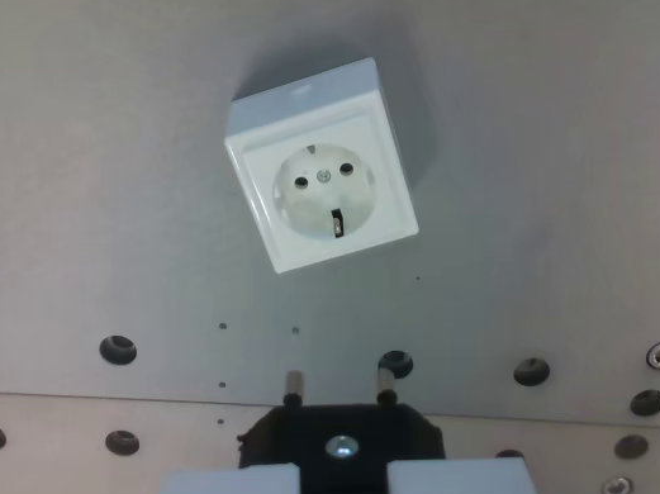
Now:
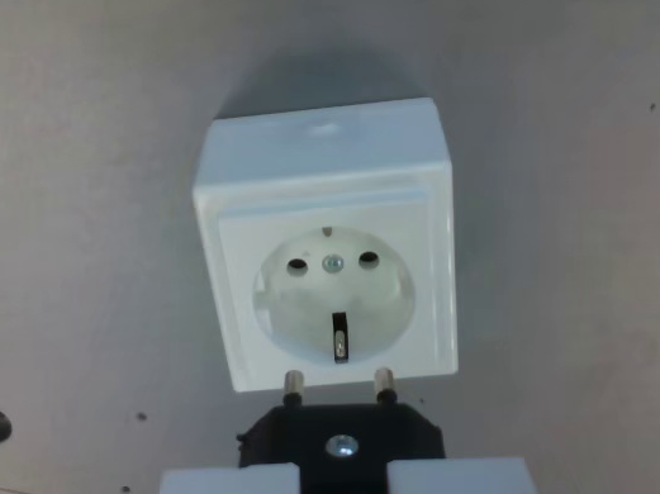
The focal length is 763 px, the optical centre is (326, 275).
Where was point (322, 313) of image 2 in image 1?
[324, 211]
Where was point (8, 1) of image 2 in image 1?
[90, 50]
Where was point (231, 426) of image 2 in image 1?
[286, 322]
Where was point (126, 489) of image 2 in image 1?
[222, 384]
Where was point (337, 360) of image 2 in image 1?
[337, 236]
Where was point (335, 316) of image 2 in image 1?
[333, 211]
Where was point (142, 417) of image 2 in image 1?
[223, 326]
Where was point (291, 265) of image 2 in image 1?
[297, 182]
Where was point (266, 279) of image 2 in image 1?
[281, 191]
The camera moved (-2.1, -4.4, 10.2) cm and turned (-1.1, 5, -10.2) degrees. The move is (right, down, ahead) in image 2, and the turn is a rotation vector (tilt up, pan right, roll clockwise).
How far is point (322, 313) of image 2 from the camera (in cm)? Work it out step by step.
In image 1: (324, 211)
Lens distortion: small
Without the rotation = (324, 211) rotated by (1.1, -5, 10.2) degrees = (270, 191)
Disparity in y = 191 - 313 = -122 px
Pixels from centre = 191 - 275 = -84 px
Depth = (focal length × move down - pixels from centre × move ahead) / disparity = (763 × (-4.4) - (-84) × 10.2) / (-122) = (-3357.2 - (-856.8)) / (-122) = -2500.4 / (-122) = 20.5 cm
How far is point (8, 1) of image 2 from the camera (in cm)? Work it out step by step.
In image 1: (90, 50)
Lens distortion: small
Without the rotation = (90, 50) rotated by (1.1, -5, 10.2) degrees = (61, -19)
Disparity in x = 61 - 8 = 53 px
Pixels from centre = 61 - 326 = -265 px
Depth = (focal length × move right - pixels from centre × move ahead) / disparity = (763 × (-2.1) - (-265) × 10.2) / 53 = (-1602.3 - (-2703)) / 53 = 1100.7 / 53 = 20.8 cm
